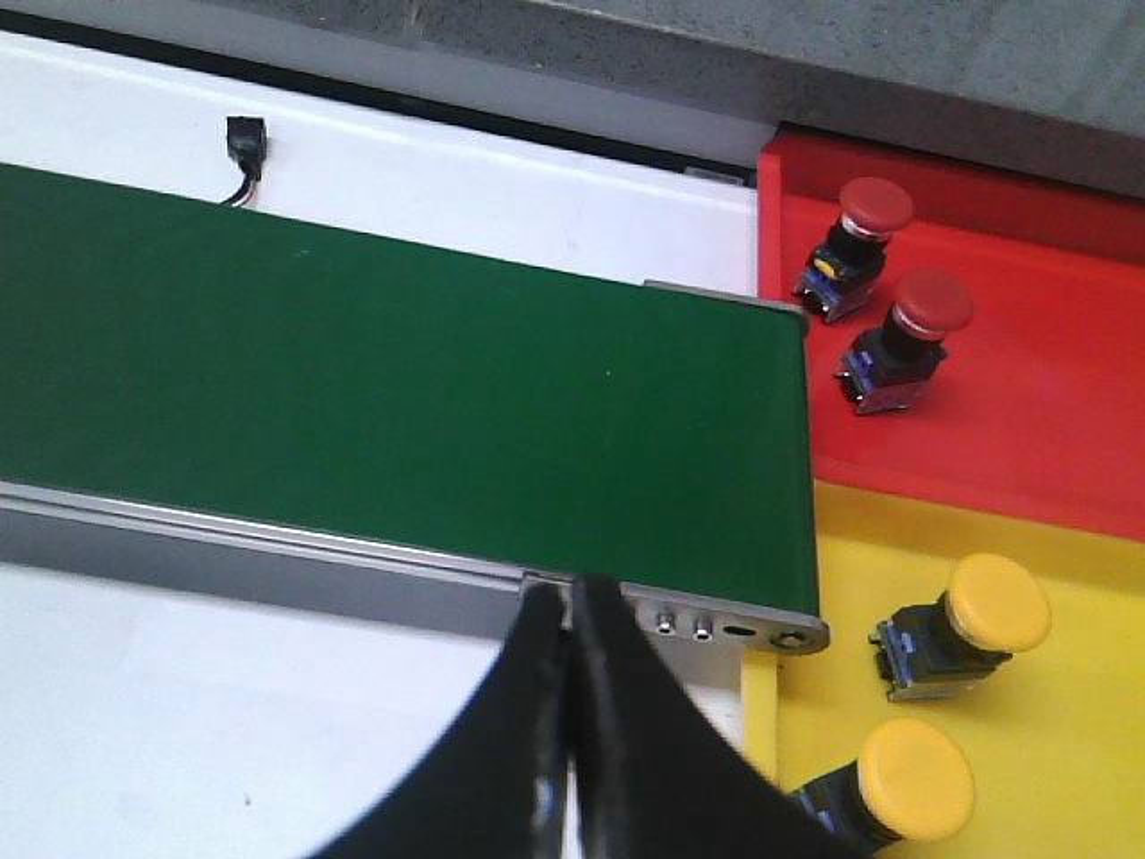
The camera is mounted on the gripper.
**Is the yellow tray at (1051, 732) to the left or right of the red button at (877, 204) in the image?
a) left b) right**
b

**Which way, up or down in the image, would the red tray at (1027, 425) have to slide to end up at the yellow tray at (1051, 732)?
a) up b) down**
b

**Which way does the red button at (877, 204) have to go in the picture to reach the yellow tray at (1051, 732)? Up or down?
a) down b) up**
a

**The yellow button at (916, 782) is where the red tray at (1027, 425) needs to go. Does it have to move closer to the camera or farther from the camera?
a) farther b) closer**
b

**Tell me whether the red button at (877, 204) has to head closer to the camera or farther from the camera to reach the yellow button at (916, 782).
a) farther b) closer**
b

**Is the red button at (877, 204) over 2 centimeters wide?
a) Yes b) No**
a

